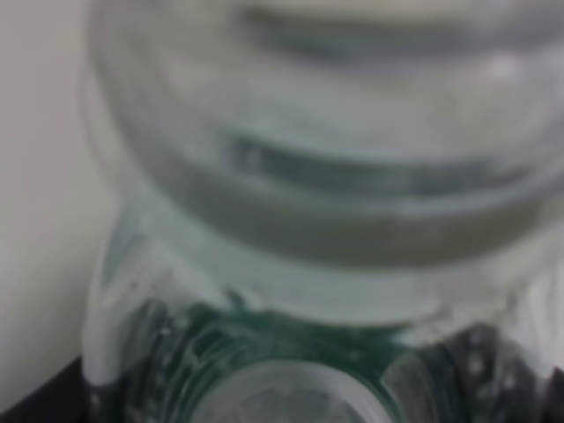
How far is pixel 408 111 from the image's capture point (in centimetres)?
26.7

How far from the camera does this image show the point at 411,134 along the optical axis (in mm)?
263

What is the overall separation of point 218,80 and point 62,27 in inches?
3.46

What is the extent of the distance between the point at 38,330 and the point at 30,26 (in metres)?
0.18

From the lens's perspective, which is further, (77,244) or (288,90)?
(288,90)

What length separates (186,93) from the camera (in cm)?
25.8

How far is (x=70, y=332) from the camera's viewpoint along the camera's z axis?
0.581 ft

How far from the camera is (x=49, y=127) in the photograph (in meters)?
0.23

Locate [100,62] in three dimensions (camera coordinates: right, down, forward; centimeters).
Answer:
(-8.6, -7.3, 25.8)

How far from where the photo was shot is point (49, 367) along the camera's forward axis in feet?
0.56

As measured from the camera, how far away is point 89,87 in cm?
24.9

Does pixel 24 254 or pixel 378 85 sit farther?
pixel 378 85

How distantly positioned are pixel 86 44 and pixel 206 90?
2.55 inches

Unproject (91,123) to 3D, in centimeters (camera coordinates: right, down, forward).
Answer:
(-8.4, -4.0, 23.7)

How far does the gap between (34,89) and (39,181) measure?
0.06 meters

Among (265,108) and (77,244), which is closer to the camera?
(77,244)

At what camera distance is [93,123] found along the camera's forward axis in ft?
0.78

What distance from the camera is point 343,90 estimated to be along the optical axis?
0.875 feet

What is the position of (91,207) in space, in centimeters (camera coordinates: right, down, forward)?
(-7.4, -0.3, 20.9)

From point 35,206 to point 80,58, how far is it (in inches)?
3.53

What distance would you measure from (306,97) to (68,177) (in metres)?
0.12
